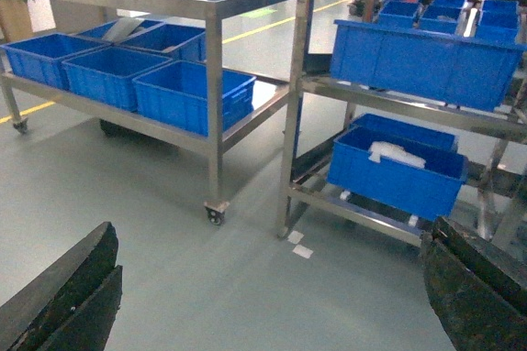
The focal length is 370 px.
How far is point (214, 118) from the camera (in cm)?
132.1
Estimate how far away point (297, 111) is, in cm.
121.0
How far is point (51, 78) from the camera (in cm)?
186.0
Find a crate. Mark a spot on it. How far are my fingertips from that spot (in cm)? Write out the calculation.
Where the fingertips would meet: at (273, 235), depth: about 10.0 cm
Crate: at (421, 191), depth: about 121.3 cm
Forward = object depth - fingertip depth = 121.3 - 10.0 = 111.3 cm
Right of the fingertips: about 58.5 cm
Down from the fingertips: about 10.9 cm
Total distance = sqrt(forward^2 + right^2 + down^2) = sqrt(111.3^2 + 58.5^2 + 10.9^2) = 126.2 cm
